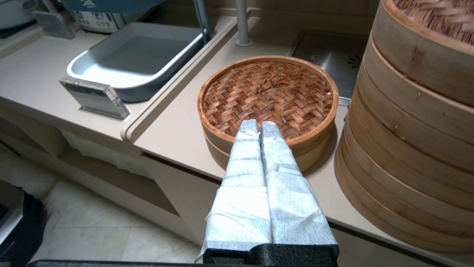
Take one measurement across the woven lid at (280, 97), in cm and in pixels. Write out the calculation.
Real size ~ 26.6 cm
Endpoints: (202, 93), (334, 101)
Apparent size = sqrt((334 - 202)**2 + (101 - 93)**2) = 132 px
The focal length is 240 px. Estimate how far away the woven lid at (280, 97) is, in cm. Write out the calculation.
Depth = focal length * real size / apparent size = 240 * 26.6 / 132 = 48.4 cm
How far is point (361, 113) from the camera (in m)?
0.314
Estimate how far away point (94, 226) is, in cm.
153.6
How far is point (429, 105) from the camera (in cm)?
22.4
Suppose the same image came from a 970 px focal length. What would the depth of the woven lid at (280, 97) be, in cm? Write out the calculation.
Depth = focal length * real size / apparent size = 970 * 26.6 / 132 = 195.5 cm
